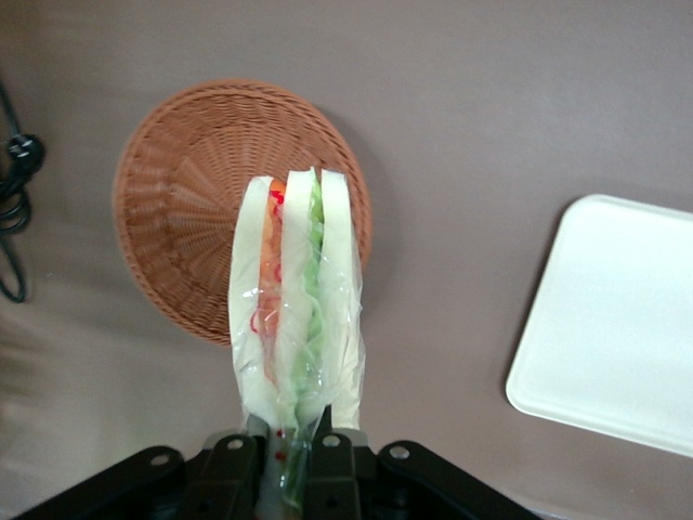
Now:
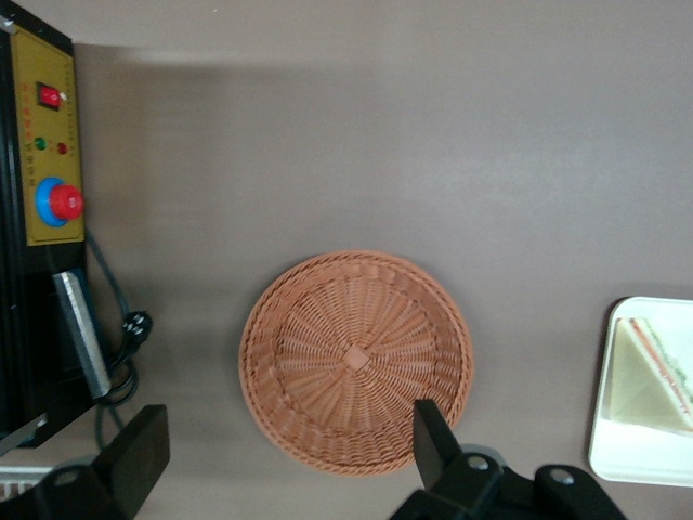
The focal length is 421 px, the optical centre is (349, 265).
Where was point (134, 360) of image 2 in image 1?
[29, 190]
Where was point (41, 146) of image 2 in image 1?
out of view
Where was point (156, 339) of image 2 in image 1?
[50, 170]
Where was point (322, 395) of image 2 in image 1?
[210, 257]
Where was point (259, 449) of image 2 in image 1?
[148, 307]
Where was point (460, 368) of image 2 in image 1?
hidden
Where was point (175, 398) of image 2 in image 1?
[69, 238]
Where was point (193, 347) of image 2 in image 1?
[87, 184]
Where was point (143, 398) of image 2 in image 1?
[36, 234]
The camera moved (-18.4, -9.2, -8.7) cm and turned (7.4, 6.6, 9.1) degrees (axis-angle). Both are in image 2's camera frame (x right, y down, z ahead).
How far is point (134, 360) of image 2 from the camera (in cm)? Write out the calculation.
Match in image 1: (29, 190)
Lens distortion: small
With the camera's turn undone = (29, 190) rotated by (-7.4, -6.6, -9.1) degrees = (-57, 300)
Shift in x = -57 − 134 = -191 px
Pixels from centre = -57 − 349 = -406 px
Depth = (focal length × move right − pixels from centre × move ahead) ÷ shift = (421 × (-18.4) − (-406) × (-8.7)) ÷ (-191) = (-7746.4 − 3532.2) ÷ (-191) = -11278.6 ÷ (-191) = 59.1 cm
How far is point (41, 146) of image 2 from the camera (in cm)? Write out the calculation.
Match in image 1: out of view, so can't triangulate
Depth ≈ 46.9 cm
